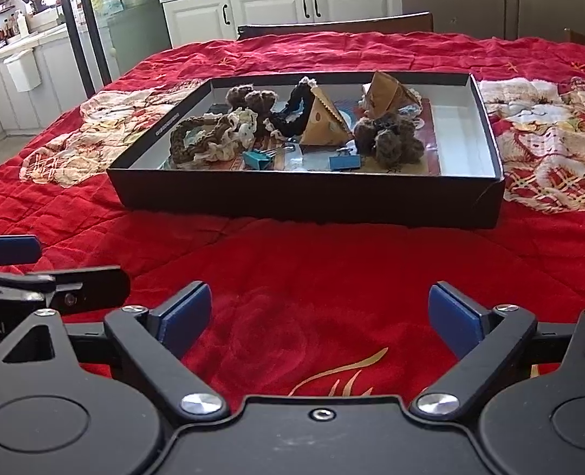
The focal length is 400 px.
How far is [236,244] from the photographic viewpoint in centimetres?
29.3

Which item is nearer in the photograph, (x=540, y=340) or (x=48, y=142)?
(x=540, y=340)

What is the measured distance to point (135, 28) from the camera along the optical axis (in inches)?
77.10

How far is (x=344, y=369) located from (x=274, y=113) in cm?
27.0

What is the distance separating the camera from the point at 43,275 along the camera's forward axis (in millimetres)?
143

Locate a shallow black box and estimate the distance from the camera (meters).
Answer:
(308, 200), 0.285 meters

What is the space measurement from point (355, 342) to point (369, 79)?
320 mm

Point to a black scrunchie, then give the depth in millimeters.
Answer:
(292, 113), 416 millimeters

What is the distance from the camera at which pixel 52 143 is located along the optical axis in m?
0.498

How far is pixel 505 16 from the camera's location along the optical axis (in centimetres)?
115.3

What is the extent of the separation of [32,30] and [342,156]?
12.668 feet

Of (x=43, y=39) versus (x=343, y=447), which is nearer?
(x=343, y=447)

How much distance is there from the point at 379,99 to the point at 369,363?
9.61 inches

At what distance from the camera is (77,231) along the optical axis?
1.107ft

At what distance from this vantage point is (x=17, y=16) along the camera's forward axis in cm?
270.8

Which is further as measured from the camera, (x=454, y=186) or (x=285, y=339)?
(x=454, y=186)

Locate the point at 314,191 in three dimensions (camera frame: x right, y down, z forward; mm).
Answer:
(16, -32, 279)

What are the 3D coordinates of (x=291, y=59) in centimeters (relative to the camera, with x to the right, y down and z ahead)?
(-0.4, -28.3, 60.3)

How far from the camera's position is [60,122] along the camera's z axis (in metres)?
0.551

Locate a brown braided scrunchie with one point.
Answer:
(205, 143)
